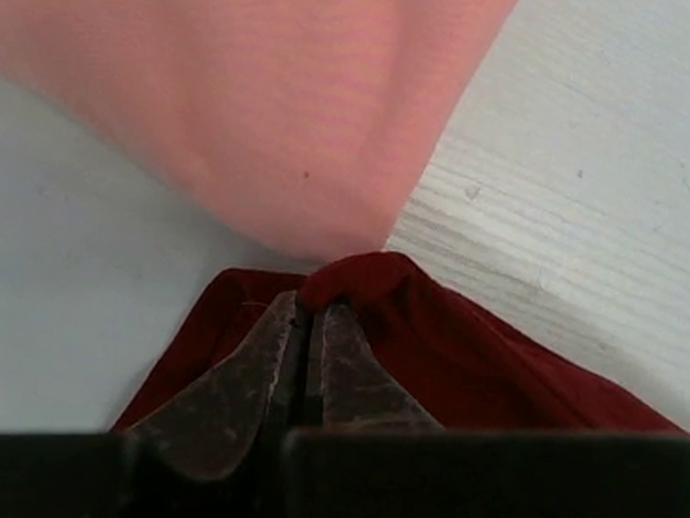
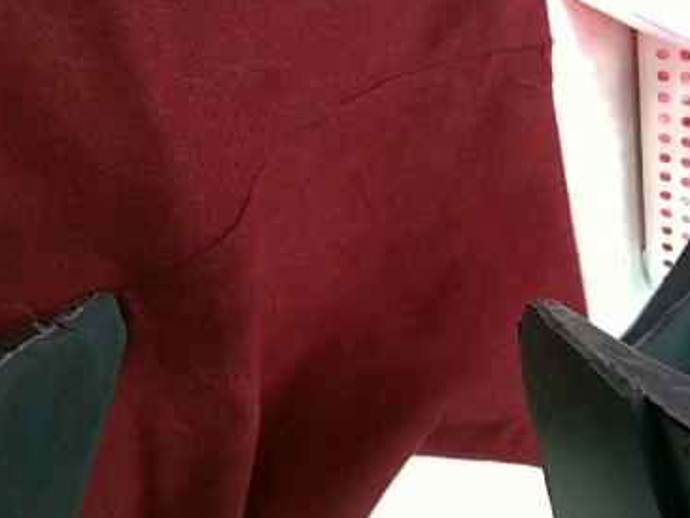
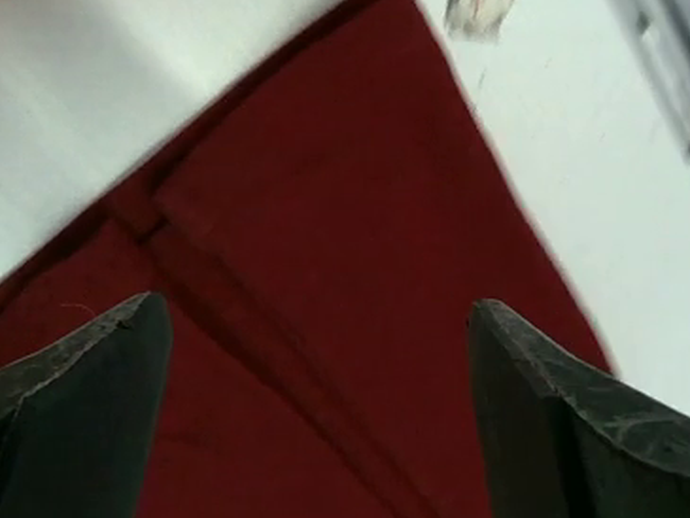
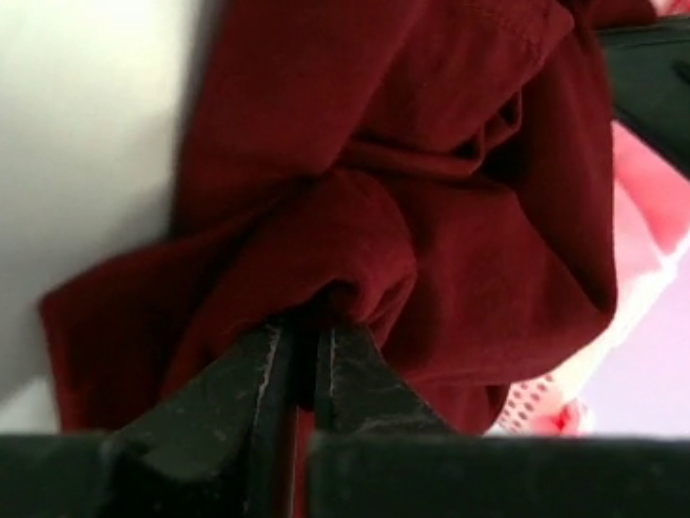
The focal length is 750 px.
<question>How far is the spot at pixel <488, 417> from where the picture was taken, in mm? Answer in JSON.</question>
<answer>{"estimate_mm": 222}</answer>
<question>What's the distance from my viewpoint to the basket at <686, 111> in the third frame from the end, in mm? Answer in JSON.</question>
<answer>{"estimate_mm": 353}</answer>
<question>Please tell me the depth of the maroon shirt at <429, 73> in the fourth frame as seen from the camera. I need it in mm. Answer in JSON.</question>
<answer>{"estimate_mm": 145}</answer>
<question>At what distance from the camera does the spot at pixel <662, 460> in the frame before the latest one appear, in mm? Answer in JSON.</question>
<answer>{"estimate_mm": 69}</answer>
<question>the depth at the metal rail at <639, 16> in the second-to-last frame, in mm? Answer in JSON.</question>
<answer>{"estimate_mm": 311}</answer>
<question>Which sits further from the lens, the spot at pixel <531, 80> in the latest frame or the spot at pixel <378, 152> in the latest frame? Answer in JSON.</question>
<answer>{"estimate": "spot at pixel <531, 80> in the latest frame"}</answer>
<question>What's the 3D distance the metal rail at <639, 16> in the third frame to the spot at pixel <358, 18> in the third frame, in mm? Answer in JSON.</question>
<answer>{"estimate_mm": 144}</answer>
